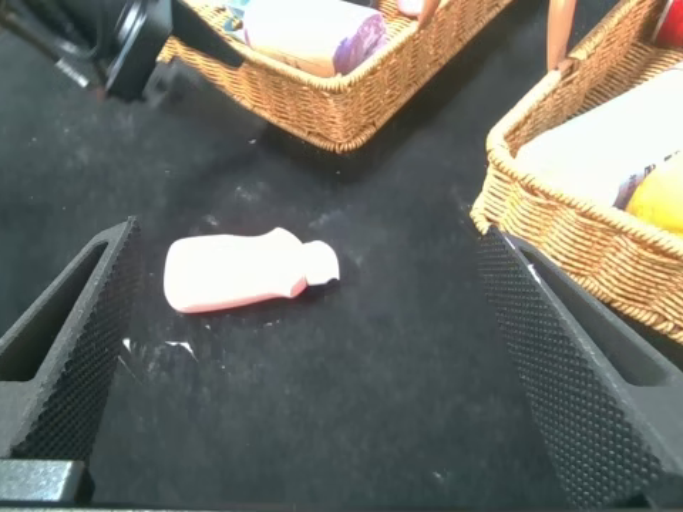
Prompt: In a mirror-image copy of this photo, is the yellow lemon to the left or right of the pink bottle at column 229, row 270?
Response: left

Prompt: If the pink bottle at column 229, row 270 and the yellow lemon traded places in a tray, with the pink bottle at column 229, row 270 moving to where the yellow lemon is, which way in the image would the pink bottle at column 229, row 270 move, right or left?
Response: right

